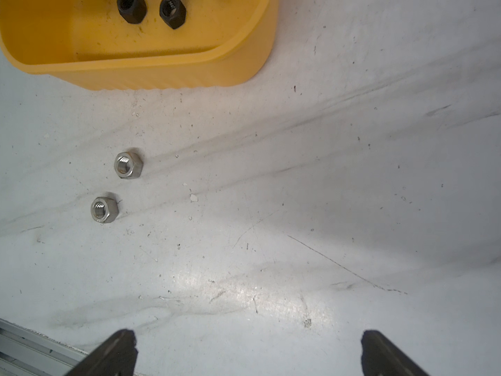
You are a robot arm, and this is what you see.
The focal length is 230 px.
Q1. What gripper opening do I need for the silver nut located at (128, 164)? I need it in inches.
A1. 1.1

